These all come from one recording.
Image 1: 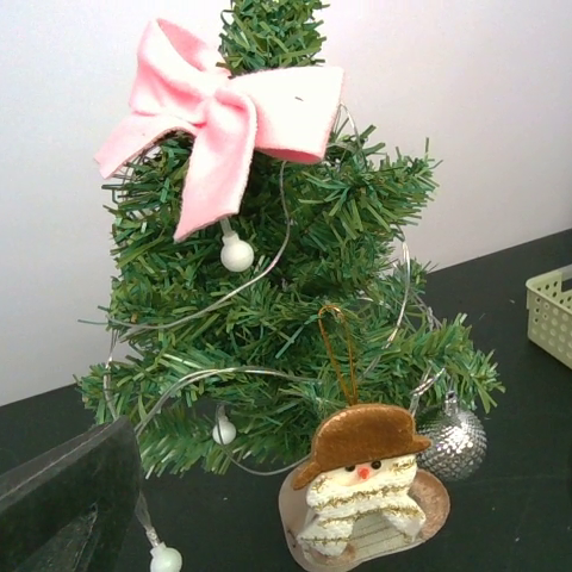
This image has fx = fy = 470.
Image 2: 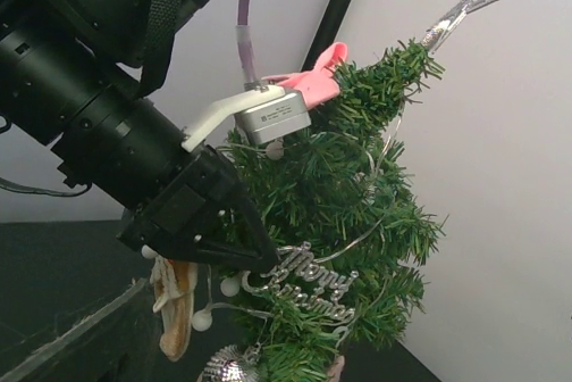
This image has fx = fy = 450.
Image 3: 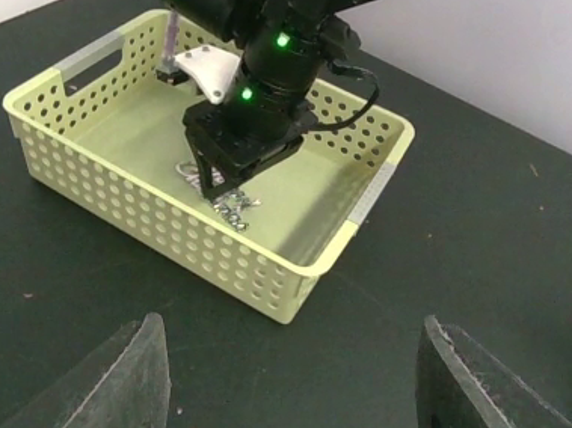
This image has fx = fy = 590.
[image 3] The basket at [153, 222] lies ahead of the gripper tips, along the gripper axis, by 31 cm.
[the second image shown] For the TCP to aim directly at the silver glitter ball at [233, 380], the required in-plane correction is 9 cm to the left and 20 cm down.
